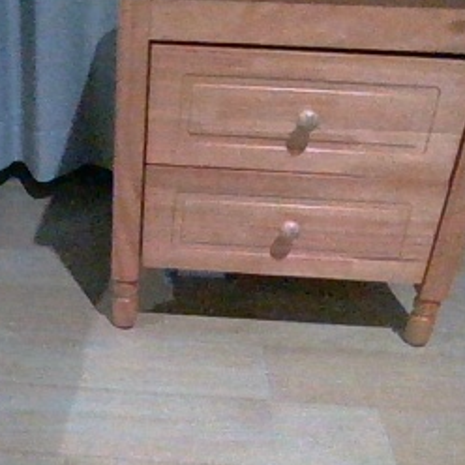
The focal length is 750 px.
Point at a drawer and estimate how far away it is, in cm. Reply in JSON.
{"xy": [231, 107], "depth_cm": 88.8}
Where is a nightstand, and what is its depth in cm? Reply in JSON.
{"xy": [315, 79], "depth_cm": 86.1}
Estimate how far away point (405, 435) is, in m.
0.869
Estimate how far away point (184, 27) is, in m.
0.832
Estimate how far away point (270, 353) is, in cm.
100.7
